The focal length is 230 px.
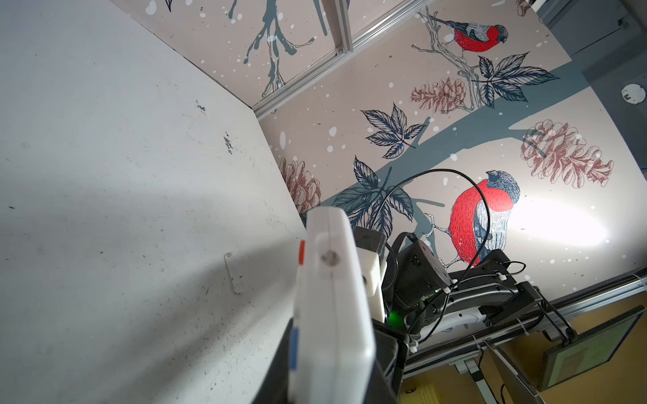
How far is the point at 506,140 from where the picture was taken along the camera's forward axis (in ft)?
2.28

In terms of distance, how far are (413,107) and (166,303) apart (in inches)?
31.93

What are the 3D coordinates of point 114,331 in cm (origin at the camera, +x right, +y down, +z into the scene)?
(-18.4, 11.2, 20.2)

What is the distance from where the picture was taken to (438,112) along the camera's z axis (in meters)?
0.75

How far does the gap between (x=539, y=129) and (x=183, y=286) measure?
95.1cm

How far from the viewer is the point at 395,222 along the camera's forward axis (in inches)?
30.72

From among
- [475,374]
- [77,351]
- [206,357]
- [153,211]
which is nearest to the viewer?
[77,351]

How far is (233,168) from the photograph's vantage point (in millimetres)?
528

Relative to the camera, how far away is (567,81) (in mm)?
658

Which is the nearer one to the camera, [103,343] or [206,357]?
[103,343]

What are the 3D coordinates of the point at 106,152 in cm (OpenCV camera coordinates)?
(-25.5, -4.9, 26.9)

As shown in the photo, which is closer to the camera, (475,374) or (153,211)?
(153,211)

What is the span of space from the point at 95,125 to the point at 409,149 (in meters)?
0.76

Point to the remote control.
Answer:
(333, 315)

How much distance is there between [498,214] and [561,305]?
0.29m

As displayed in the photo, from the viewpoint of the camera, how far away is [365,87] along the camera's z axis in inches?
32.28

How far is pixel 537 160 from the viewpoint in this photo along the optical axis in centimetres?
67.5

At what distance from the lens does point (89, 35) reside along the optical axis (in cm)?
32.3
